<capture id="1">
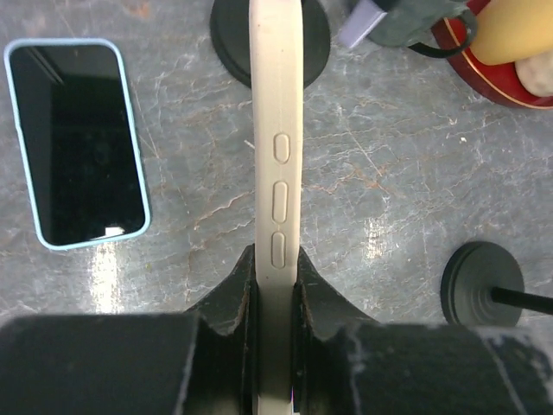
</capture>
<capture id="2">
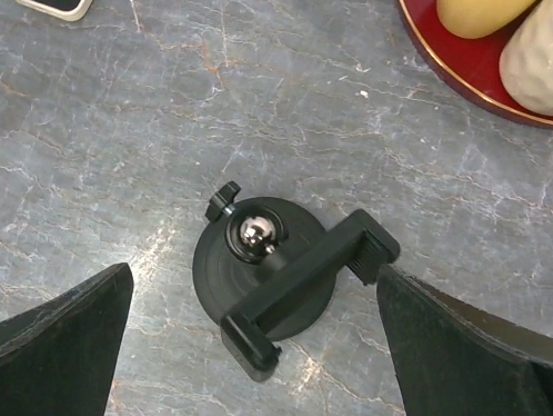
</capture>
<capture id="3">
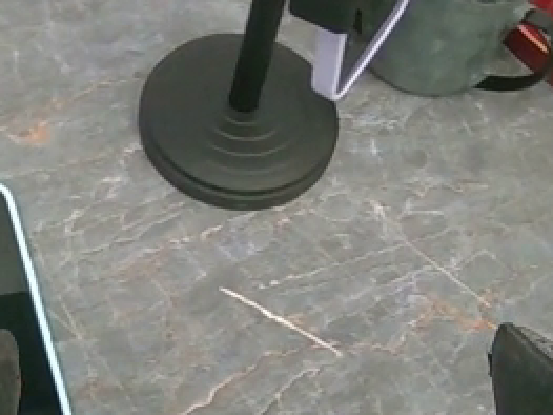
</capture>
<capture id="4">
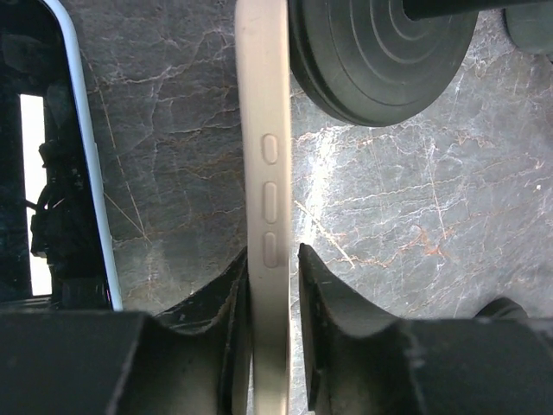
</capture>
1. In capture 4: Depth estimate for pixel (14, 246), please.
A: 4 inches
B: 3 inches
A
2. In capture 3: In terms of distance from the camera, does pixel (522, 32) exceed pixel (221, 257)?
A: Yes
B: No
A
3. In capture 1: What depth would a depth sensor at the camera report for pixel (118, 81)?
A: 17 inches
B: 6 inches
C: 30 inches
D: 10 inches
D
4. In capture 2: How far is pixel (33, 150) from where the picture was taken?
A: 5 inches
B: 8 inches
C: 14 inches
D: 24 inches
C
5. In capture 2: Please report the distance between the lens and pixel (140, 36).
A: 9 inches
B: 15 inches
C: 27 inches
B
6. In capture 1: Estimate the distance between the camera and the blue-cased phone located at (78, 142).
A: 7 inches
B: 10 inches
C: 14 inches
B
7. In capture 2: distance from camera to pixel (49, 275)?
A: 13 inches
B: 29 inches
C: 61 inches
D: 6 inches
A
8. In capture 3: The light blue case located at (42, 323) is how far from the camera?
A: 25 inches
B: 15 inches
B
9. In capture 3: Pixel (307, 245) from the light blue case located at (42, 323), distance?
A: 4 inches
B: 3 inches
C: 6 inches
C
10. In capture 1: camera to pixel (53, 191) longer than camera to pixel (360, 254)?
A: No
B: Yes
A
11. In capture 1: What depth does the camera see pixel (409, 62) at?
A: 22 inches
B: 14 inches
B
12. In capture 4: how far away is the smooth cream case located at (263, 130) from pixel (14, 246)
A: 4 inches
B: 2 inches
A
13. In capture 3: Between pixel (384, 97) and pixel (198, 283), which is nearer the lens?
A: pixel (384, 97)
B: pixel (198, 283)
B
